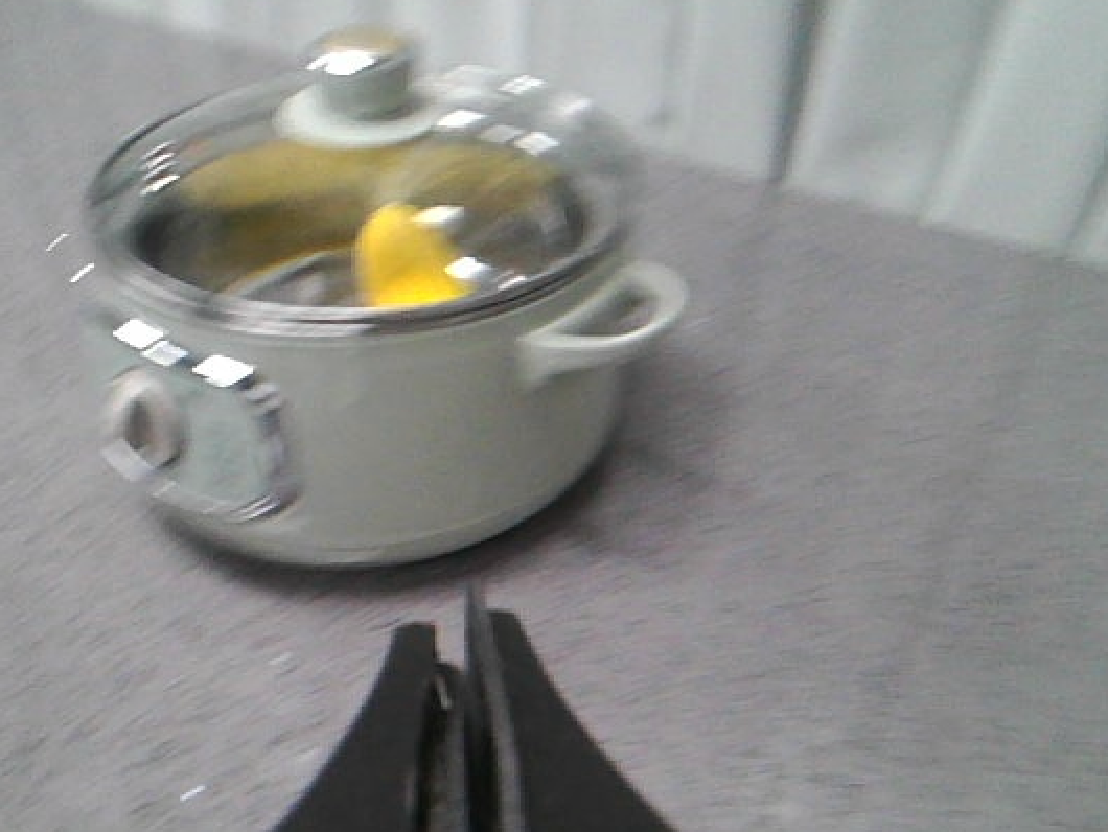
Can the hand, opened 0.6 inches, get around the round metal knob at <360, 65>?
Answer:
no
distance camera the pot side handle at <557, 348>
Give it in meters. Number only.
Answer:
0.385
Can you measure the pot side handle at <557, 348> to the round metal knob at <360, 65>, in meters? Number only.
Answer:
0.140
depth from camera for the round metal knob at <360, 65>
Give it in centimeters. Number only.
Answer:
41.2
